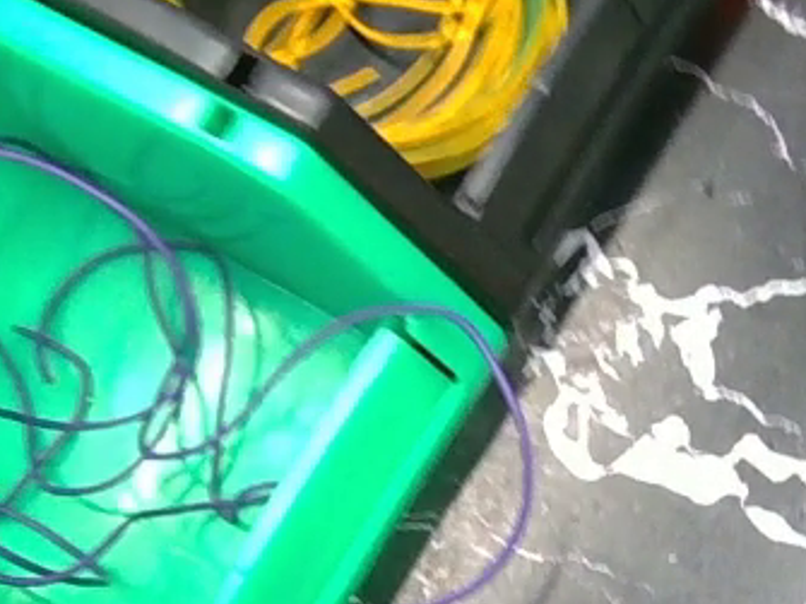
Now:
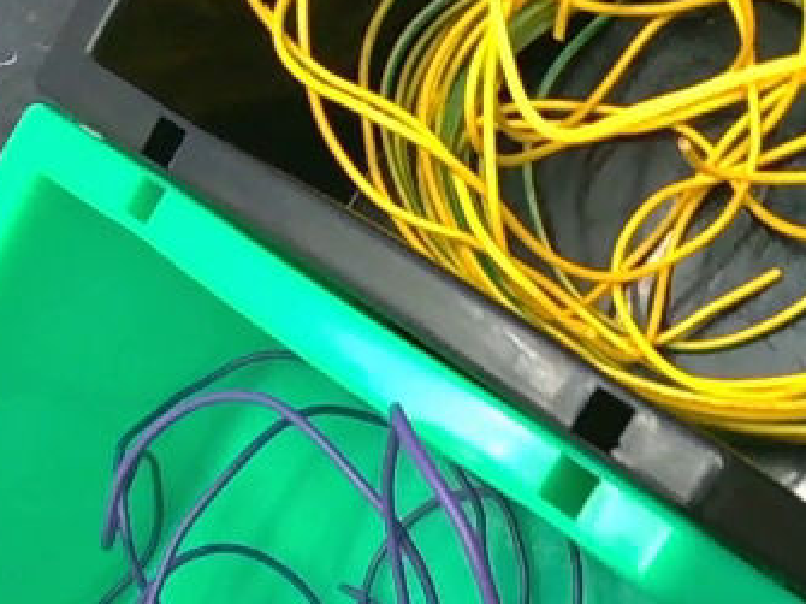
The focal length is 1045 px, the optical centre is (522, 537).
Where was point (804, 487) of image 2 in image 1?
hidden
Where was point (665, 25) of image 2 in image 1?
out of view
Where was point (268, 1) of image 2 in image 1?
out of view
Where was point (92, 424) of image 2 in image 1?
out of view
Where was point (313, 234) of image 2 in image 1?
out of view
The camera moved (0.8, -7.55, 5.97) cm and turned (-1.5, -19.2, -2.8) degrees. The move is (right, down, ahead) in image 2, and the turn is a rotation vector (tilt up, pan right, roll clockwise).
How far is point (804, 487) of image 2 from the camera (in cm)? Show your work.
Match in image 1: hidden, so can't triangulate
Depth: about 19.7 cm
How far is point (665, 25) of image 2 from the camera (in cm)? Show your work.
Match in image 1: out of view, so can't triangulate
Depth: about 21.7 cm
